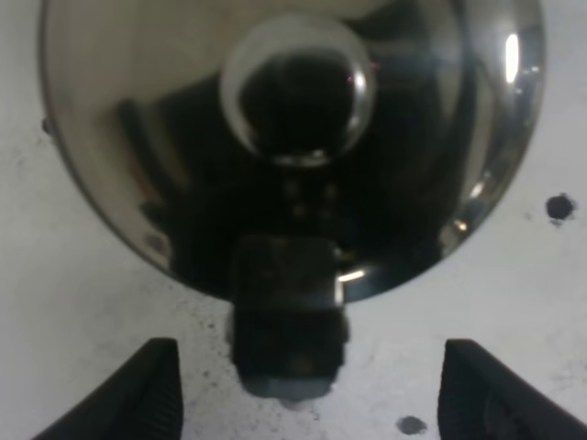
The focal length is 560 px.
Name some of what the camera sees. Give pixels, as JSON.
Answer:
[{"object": "domed lid", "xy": [294, 184]}, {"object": "round lid knob", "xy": [298, 93]}]

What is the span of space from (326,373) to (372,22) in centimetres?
10.6

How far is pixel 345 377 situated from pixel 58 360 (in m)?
0.098

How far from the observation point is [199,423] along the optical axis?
19.8 cm

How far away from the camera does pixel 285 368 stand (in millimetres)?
87

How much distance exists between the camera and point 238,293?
0.085 metres

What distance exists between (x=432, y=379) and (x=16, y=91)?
6.40 inches

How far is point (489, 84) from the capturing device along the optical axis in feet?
0.537

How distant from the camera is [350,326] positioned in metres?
0.189

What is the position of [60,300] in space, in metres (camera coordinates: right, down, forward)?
(-0.077, 0.027, 0.186)

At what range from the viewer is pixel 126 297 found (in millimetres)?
186

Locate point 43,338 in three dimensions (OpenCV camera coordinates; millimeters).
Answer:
(-84, 41, 190)

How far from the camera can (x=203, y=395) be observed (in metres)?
0.195

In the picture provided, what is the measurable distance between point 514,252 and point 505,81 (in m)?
0.055

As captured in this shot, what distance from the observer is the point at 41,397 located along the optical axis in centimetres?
19.6
